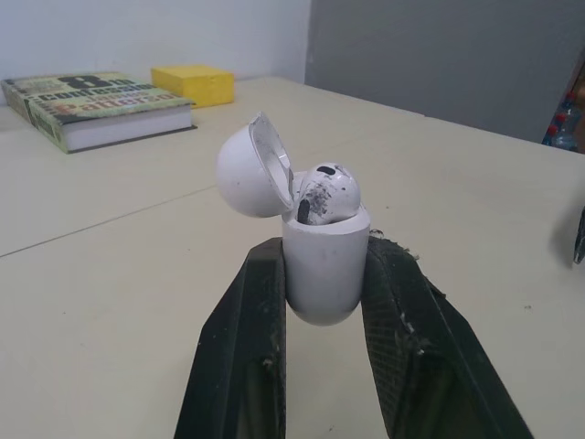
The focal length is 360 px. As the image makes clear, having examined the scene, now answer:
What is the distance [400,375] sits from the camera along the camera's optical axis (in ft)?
0.209

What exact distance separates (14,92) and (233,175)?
0.542 m

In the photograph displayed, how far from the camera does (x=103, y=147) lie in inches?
16.41

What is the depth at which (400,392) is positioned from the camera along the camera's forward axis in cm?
6.4

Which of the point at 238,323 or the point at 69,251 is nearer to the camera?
the point at 238,323

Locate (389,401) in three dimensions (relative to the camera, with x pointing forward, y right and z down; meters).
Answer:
(0.069, 0.018, 0.035)

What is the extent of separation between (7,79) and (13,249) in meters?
0.429

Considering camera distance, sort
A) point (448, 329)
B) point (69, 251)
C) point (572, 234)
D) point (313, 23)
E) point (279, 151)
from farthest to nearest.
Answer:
point (313, 23) → point (572, 234) → point (69, 251) → point (279, 151) → point (448, 329)

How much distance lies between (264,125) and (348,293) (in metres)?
0.043

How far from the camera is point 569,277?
0.269 metres

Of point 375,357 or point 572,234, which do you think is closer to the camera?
point 375,357

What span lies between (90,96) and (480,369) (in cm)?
53.2

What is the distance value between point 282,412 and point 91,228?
26.3cm

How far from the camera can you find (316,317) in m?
0.084

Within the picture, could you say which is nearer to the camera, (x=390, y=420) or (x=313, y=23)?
(x=390, y=420)

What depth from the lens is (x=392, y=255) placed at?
0.256 feet

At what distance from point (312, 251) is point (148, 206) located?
268mm

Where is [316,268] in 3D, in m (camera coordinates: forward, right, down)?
(0.078, 0.005, 0.010)

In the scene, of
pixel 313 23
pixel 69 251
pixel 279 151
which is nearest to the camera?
pixel 279 151

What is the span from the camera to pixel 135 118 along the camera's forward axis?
432 mm

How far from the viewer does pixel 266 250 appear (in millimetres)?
81

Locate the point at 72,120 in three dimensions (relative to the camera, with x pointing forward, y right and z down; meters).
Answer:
(0.380, -0.238, -0.107)

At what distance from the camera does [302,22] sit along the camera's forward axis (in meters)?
0.909
